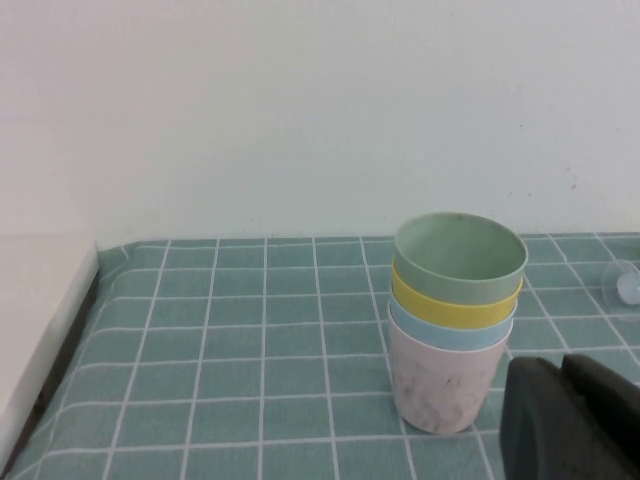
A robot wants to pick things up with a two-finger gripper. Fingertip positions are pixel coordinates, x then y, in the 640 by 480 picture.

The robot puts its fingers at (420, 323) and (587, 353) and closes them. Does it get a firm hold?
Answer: No

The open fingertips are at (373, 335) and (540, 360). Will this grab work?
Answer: No

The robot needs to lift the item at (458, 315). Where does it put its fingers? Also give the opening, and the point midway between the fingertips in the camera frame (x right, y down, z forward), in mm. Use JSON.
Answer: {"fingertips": [[383, 273], [528, 295]], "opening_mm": 90, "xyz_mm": [84, 24, 384]}

